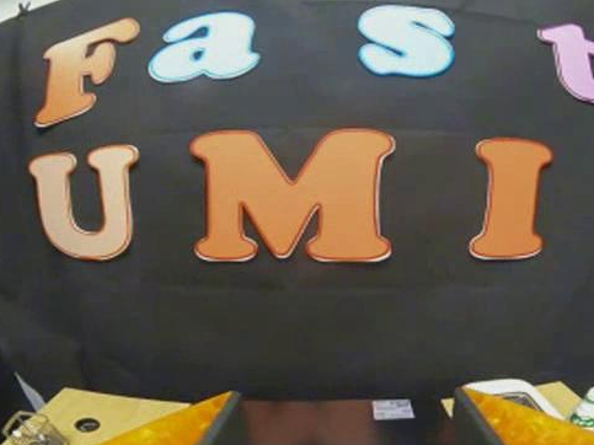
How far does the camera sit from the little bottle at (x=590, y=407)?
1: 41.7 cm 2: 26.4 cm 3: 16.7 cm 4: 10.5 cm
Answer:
1
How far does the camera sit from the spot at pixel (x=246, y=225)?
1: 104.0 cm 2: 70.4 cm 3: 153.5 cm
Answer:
2
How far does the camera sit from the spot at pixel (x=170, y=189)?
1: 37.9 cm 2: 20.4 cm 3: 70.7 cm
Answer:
3
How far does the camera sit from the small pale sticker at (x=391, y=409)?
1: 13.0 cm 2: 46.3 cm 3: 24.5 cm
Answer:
2
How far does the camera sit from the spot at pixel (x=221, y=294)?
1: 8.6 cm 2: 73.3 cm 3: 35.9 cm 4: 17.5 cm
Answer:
2
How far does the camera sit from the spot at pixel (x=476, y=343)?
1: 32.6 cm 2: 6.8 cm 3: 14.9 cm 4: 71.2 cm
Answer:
4
